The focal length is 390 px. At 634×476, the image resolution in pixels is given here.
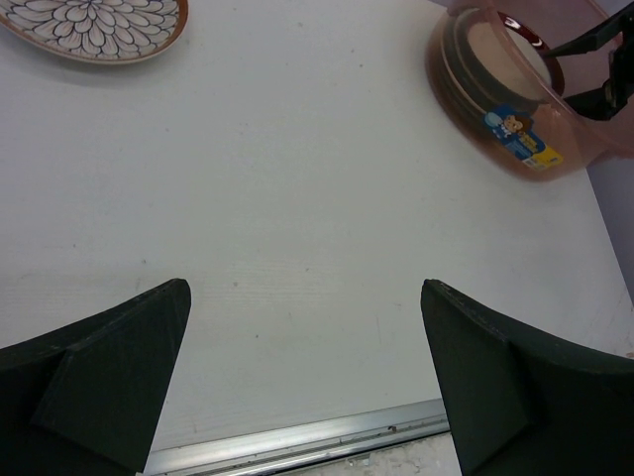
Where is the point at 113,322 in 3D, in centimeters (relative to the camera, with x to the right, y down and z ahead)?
(-5.2, 2.0, 9.7)

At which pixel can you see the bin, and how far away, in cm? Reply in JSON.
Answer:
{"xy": [515, 119], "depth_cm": 56.5}

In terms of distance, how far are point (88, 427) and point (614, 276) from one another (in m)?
0.863

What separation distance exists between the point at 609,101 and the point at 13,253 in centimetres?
73.3

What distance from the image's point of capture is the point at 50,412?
7.3 centimetres

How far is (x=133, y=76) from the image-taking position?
42.4cm

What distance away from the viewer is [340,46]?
57.8 cm

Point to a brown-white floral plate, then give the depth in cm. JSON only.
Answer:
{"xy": [94, 24], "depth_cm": 41.7}

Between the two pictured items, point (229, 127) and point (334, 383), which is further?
point (229, 127)

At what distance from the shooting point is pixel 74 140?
37.9 cm

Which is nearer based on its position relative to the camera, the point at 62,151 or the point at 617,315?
the point at 62,151

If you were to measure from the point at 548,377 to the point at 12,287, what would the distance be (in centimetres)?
39.4

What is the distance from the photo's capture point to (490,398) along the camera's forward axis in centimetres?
9.1

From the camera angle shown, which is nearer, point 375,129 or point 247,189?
point 247,189

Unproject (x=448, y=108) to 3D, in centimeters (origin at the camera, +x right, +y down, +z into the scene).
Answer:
(21.3, -22.2, 63.7)

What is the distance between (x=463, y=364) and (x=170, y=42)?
1.507ft

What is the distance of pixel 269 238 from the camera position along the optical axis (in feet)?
1.431

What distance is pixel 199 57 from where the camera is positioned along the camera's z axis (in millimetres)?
469

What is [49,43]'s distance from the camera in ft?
1.258
